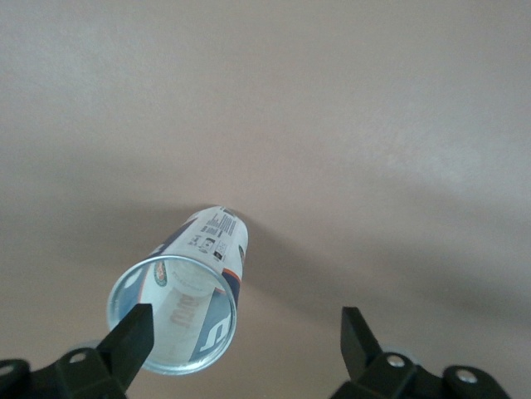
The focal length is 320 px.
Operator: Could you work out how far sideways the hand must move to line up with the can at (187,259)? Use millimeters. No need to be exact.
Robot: It's 38 millimetres left.
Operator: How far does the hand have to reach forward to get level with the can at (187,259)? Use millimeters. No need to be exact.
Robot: Still 31 millimetres.
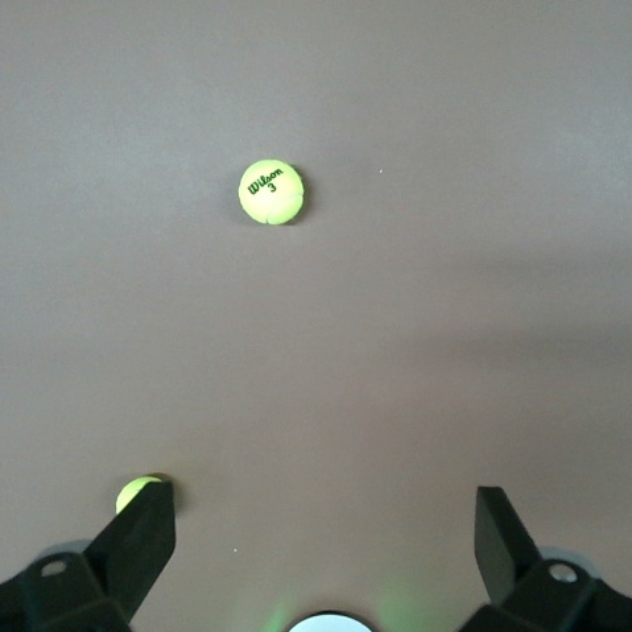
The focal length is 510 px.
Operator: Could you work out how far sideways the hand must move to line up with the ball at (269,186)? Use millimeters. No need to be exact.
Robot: It's 81 millimetres left.
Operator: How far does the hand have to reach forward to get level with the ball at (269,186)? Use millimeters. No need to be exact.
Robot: Still 378 millimetres.
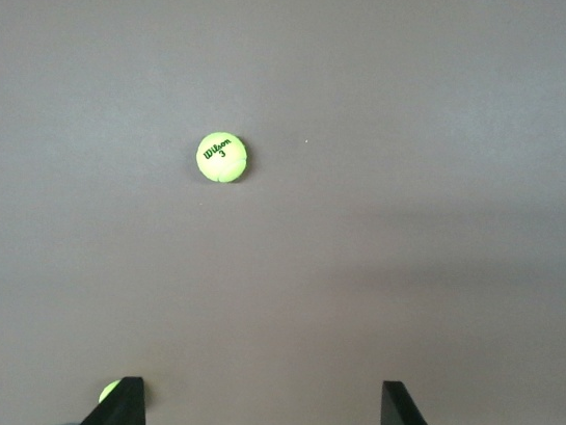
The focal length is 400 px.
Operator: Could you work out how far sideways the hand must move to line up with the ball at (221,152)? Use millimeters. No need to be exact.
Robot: It's 80 millimetres left.
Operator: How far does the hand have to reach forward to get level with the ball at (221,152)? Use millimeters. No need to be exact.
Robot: Still 387 millimetres.
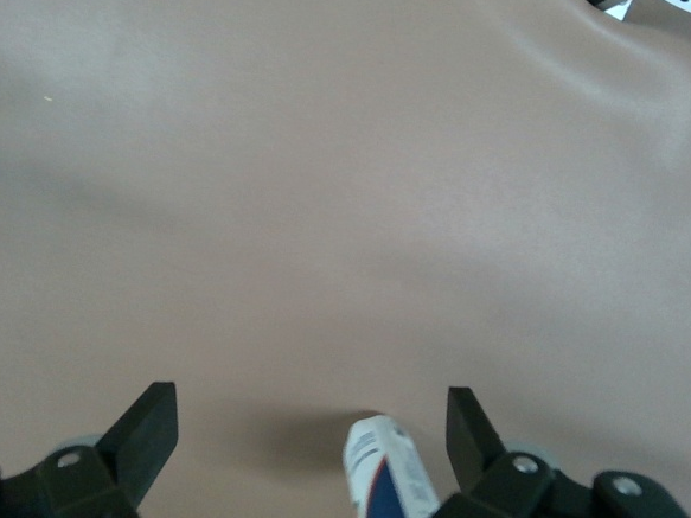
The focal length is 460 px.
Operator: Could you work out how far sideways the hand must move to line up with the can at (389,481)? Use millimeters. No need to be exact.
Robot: It's 52 millimetres right.
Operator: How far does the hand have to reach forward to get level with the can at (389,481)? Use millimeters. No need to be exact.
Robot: Still 220 millimetres.
